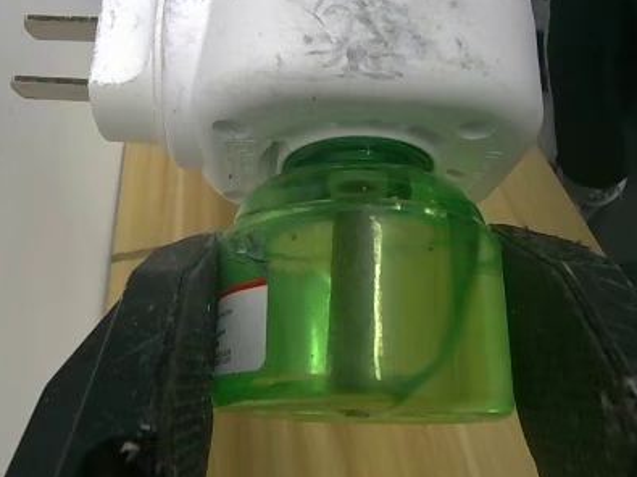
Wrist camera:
If I'm looking through this camera, how far away is the green liquid bottle?
Answer: The green liquid bottle sits about 7.5 centimetres away.
Test: the green liquid bottle width greater than 9 centimetres?
Answer: No
